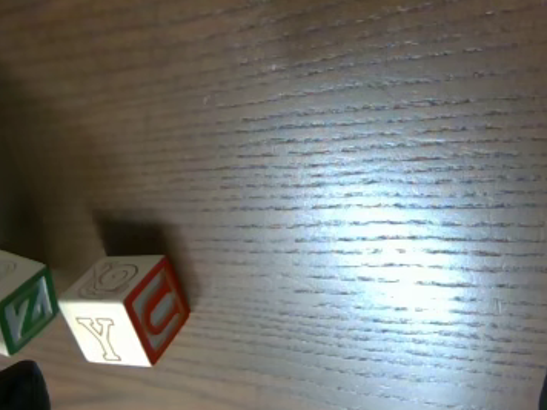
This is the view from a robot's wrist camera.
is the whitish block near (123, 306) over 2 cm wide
Yes
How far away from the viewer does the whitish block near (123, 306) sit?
The whitish block near (123, 306) lies at roughly 16.3 cm from the camera.
